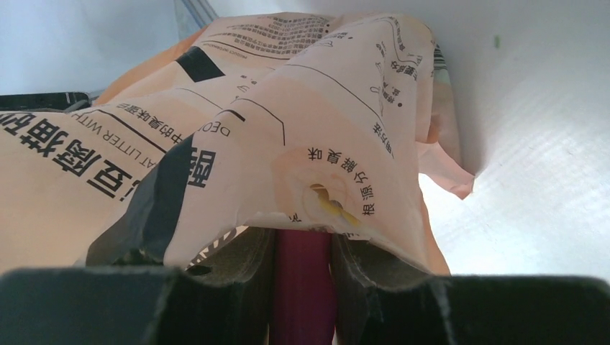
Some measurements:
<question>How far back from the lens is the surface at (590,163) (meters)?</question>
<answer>roughly 0.154 m</answer>
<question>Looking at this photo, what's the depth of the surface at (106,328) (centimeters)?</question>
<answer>roughly 3.0 cm</answer>
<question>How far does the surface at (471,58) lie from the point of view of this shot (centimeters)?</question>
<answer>roughly 18.2 cm</answer>
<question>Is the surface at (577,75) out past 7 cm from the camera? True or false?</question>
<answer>true</answer>
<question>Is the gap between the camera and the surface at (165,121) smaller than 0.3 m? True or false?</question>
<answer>true</answer>
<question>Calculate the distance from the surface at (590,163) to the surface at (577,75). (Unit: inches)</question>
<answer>roughly 1.8 in</answer>
